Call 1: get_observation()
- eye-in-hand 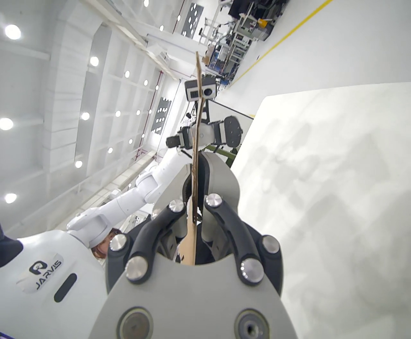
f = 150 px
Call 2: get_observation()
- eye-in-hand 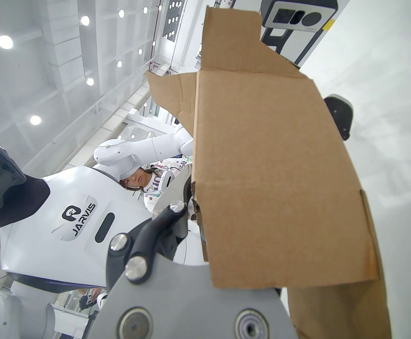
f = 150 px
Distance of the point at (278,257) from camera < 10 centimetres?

Yes

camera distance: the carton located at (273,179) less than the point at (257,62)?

Yes

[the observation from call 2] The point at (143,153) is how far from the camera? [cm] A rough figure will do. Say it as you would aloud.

Fifty-five centimetres

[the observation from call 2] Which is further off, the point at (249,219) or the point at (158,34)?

The point at (158,34)

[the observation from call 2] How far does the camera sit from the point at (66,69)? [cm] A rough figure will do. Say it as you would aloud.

Three hundred seventy centimetres

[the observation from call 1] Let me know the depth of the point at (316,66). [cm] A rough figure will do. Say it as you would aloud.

One hundred thirty-seven centimetres

